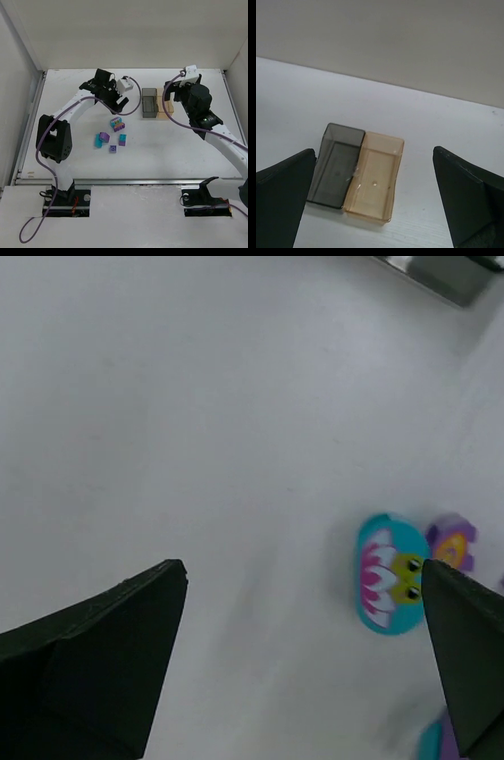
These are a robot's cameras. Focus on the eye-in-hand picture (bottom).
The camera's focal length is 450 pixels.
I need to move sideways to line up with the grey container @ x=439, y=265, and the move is 6.3 cm right.
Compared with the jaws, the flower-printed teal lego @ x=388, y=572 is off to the right.
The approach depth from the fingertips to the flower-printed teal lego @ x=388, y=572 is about 4.5 cm.
